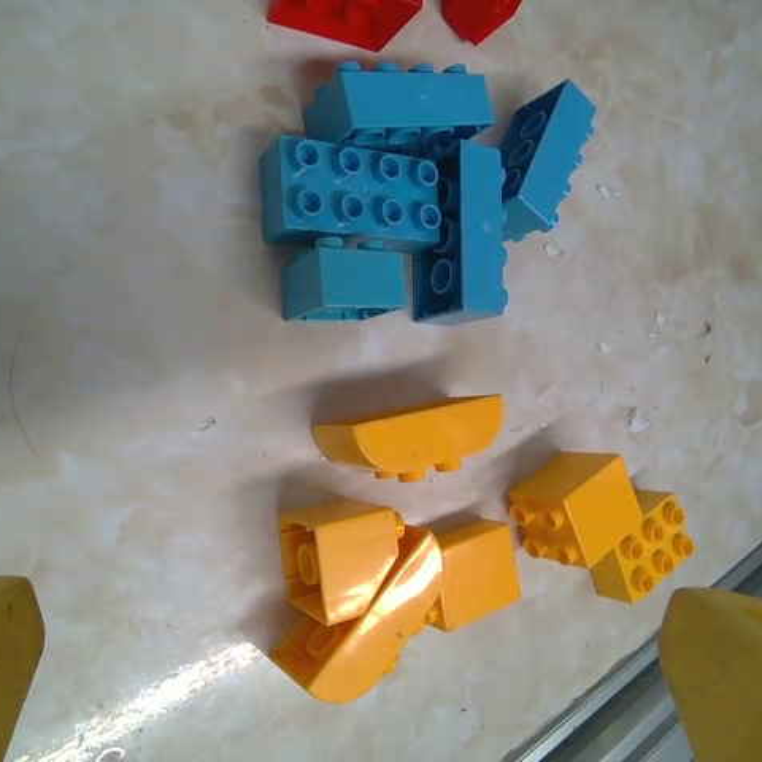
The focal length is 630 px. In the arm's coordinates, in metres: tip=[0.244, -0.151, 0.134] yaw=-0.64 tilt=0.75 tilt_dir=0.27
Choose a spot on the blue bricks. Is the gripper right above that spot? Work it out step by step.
Blue bricks: pixel (397, 200)
Going straight down, the gripper lands at: (162, 530)
Offset right in the picture ~ 0.073 m
Offset up in the picture ~ 0.116 m
Picture right, in the arm's axes = (cos(yaw), sin(yaw)) = (cos(-0.64), sin(-0.64)) = (0.802, -0.597)
Picture up, in the arm's axes = (-sin(yaw), cos(yaw)) = (0.597, 0.802)
Move = offset right * picture right + offset up * picture up = 0.073 * (0.802, -0.597) + 0.116 * (0.597, 0.802) = (0.128, 0.049) m
Goal = tip + move = (0.244, -0.151) + (0.128, 0.049) = (0.372, -0.102) m
Length of the move = sqrt(0.128**2 + 0.049**2) = 0.137 m
Lined up (within 0.02 m)? 0.137 >= 0.02, so no
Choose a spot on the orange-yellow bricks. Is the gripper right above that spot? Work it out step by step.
Orange-yellow bricks: pixel (389, 578)
Going straight down, the gripper lands at: (162, 530)
Offset right in the picture ~ 0.066 m
Offset up in the picture ~ -0.015 m
Picture right, in the arm's axes = (cos(yaw), sin(yaw)) = (cos(-0.64), sin(-0.64)) = (0.802, -0.597)
Picture up, in the arm's axes = (-sin(yaw), cos(yaw)) = (0.597, 0.802)
Move = offset right * picture right + offset up * picture up = 0.066 * (0.802, -0.597) + (-0.015) * (0.597, 0.802) = (0.044, -0.051) m
Goal = tip + move = (0.244, -0.151) + (0.044, -0.051) = (0.288, -0.202) m
Length of the move = sqrt(0.044**2 + (-0.051)**2) = 0.067 m
Lined up (within 0.02 m)? 0.067 >= 0.02, so no
